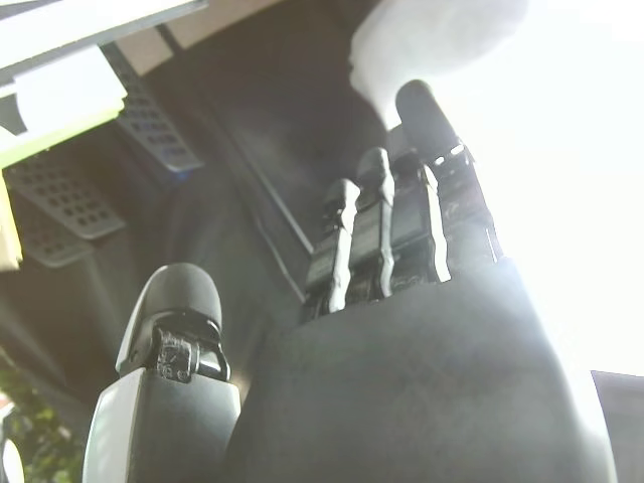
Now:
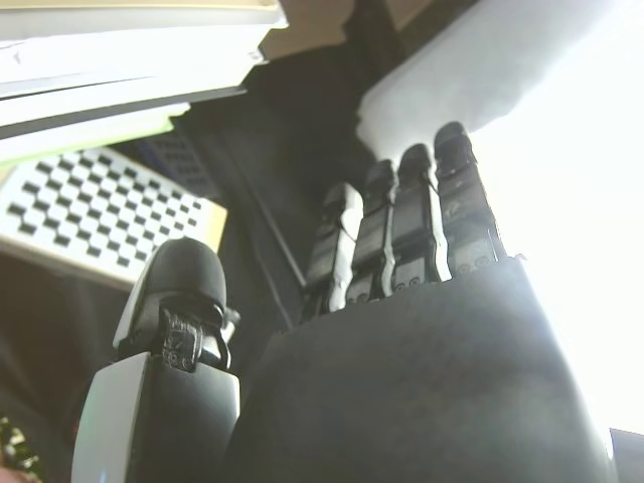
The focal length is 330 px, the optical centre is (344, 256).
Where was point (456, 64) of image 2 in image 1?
out of view
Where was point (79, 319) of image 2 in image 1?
[93, 306]
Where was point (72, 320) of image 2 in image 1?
[86, 308]
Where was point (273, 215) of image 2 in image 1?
[271, 184]
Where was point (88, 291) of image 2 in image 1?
[96, 278]
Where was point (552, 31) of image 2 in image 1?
out of view
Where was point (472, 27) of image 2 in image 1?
out of view
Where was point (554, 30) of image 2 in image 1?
out of view
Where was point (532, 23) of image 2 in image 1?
out of view
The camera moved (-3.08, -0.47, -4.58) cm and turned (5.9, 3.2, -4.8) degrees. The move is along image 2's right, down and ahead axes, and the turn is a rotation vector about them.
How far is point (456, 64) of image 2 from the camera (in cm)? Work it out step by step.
In image 1: out of view, so can't triangulate
Estimated depth ~ 58.8 cm
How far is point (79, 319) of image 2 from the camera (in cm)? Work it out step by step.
In image 1: (93, 306)
Lens distortion: small
Without the rotation = (93, 306) rotated by (-5.9, -3.2, 4.8) degrees = (52, 321)
Disparity in x = 52 - 79 = -27 px
Pixels from centre = 52 - 344 = -292 px
Depth = (focal length * move right - pixels from centre * move ahead) / disparity = (330 * (-3.08) - (-292) * (-4.58)) / (-27) = (-1016.4 - 1337.36) / (-27) = -2353.76 / (-27) = 87.2 cm
